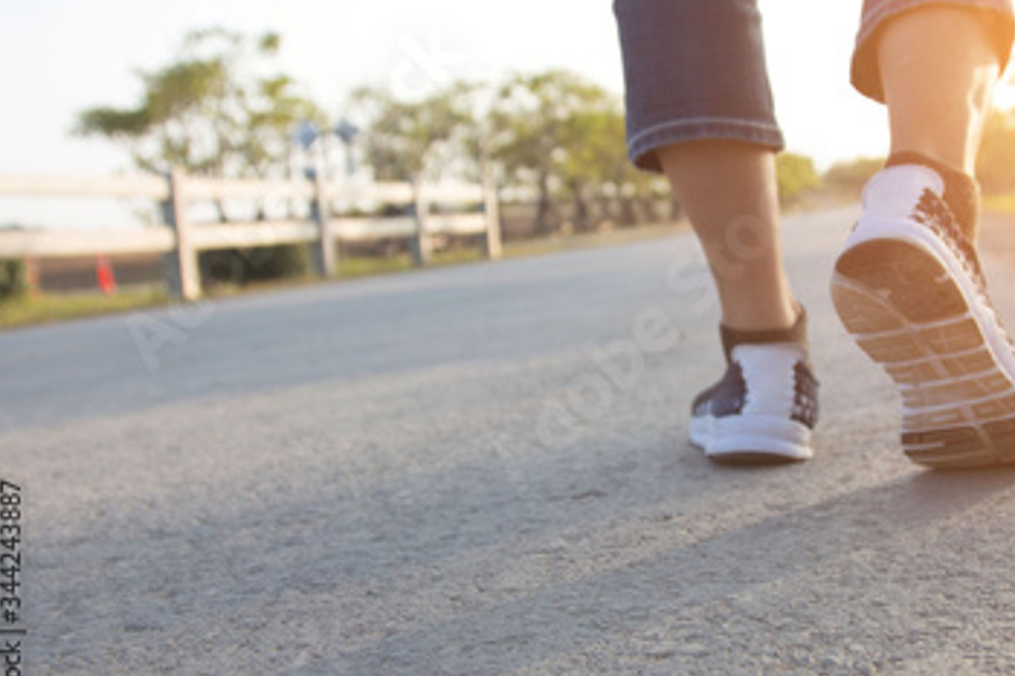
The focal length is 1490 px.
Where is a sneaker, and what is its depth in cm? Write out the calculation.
Location: (938, 326)
Edge pixels: (877, 175), (996, 462)
Size in the image = sqrt((996 - 877)^2 + (462 - 175)^2) = 311 px
Physical size: about 22.0 cm
Depth = focal length * physical size / size in the image = 1490 * 22.0 / 311 = 105.4 cm
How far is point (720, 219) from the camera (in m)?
1.225
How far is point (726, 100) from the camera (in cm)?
120.9
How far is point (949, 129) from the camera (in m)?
1.105
